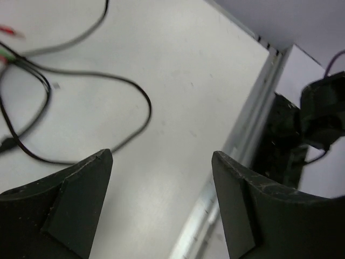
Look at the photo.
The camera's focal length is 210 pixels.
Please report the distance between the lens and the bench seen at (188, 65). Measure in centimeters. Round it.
~40cm
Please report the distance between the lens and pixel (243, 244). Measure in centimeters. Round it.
~9cm
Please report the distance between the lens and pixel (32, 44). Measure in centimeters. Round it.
~31cm
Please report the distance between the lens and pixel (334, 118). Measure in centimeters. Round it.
~27cm
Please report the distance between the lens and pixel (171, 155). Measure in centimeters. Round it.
~32cm
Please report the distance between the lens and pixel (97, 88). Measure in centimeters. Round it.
~32cm
